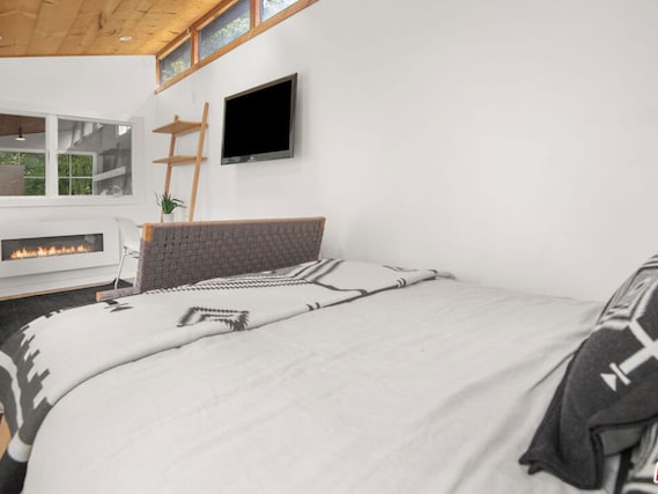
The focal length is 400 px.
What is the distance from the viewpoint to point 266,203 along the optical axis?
3.23 metres

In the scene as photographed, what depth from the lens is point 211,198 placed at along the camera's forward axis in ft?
13.0

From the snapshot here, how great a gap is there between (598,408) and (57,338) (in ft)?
3.59

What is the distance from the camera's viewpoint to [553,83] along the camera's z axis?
1.59 m

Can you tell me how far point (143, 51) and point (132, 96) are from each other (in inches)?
20.8

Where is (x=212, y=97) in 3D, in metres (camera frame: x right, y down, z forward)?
(-1.10, -1.41, 3.85)

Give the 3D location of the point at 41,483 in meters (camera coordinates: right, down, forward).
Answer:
(-0.44, 0.36, 0.63)

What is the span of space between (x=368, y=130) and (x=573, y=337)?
5.66 feet

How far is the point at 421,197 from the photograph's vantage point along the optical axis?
6.99 feet

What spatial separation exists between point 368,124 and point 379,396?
196 cm

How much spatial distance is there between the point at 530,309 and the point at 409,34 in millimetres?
1604

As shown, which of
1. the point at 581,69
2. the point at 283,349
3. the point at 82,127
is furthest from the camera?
the point at 82,127

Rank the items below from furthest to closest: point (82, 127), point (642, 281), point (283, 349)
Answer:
point (82, 127) → point (283, 349) → point (642, 281)

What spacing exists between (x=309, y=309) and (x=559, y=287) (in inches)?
42.3

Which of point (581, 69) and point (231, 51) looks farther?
point (231, 51)

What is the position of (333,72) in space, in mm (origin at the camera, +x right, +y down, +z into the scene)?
(32, -1119, 2594)

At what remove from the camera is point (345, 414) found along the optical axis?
0.64 meters

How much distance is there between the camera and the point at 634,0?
138cm

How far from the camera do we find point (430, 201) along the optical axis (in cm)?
209

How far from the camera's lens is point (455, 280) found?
5.92 ft

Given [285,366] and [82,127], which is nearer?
[285,366]

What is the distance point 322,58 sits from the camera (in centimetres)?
267

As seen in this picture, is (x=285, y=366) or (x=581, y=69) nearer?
(x=285, y=366)
